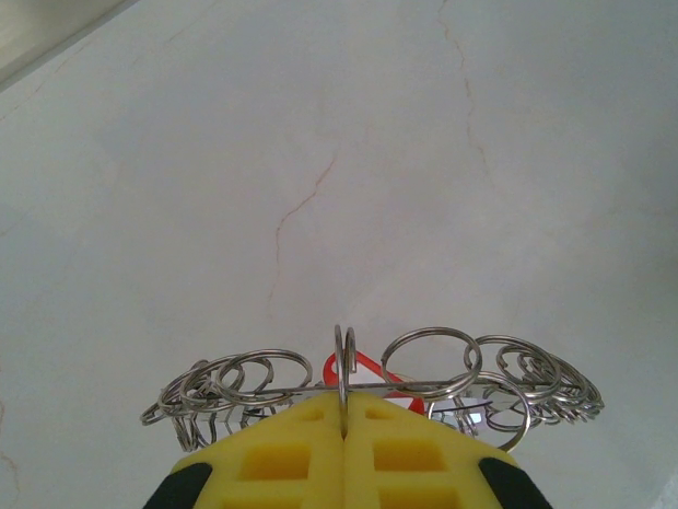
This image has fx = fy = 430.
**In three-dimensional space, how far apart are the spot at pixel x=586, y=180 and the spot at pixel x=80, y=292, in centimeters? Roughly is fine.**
About 36 cm

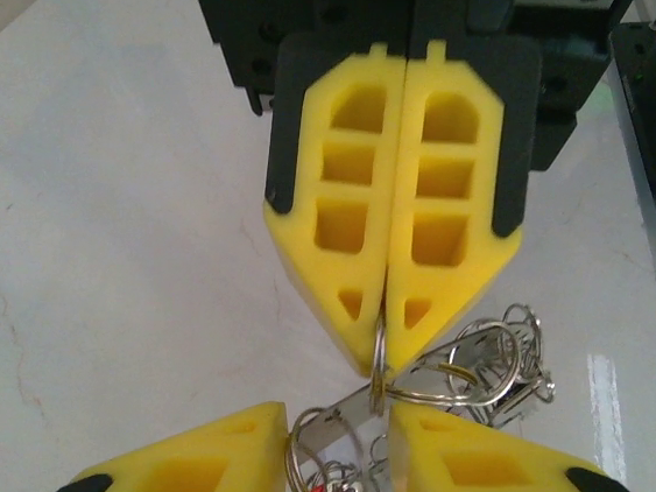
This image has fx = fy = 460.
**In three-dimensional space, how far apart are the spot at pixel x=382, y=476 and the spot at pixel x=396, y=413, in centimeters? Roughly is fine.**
About 15 cm

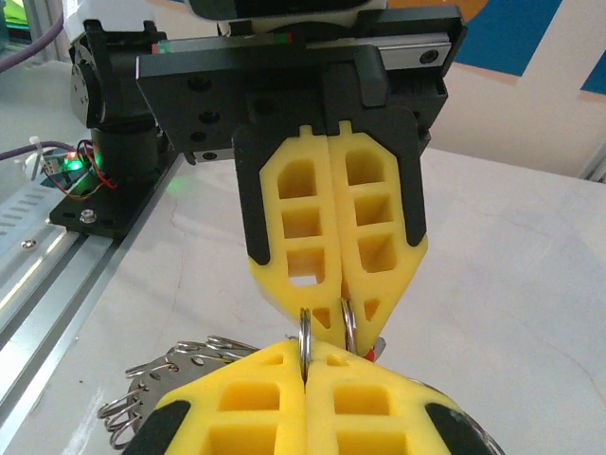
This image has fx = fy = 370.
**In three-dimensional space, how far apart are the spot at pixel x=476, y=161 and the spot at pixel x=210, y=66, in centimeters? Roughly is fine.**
About 62 cm

